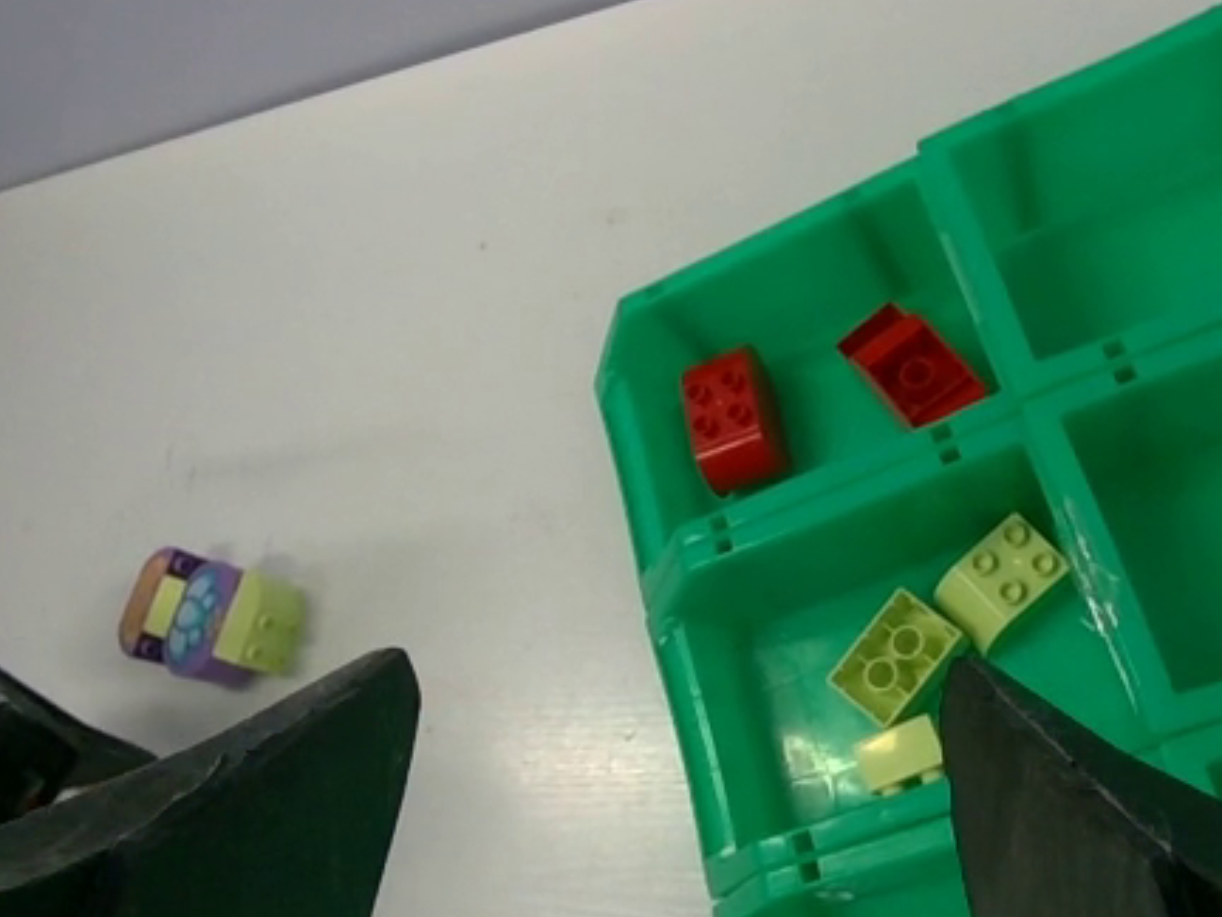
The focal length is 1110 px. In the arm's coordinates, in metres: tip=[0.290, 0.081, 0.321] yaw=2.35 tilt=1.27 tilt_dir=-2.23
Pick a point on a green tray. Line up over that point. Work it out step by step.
Green tray: pixel (626, 434)
Going straight down, the gripper lands at: (1046, 862)
Offset right in the picture ≈ -0.154 m
Offset up in the picture ≈ 0.183 m
Picture right, in the arm's axes = (cos(yaw), sin(yaw)) = (cos(2.35), sin(2.35)) = (-0.703, 0.711)
Picture up, in the arm's axes = (-sin(yaw), cos(yaw)) = (-0.711, -0.703)
Move = offset right · picture right + offset up · picture up = -0.154 · (-0.703, 0.711) + 0.183 · (-0.711, -0.703) = (-0.022, -0.238) m
Target = tip + move = (0.290, 0.081) + (-0.022, -0.238) = (0.268, -0.157) m
Distance to move = √((-0.022)² + (-0.238)²) = 0.239 m
Already lined up (within 0.02 m)? 0.239 ≥ 0.02, so no
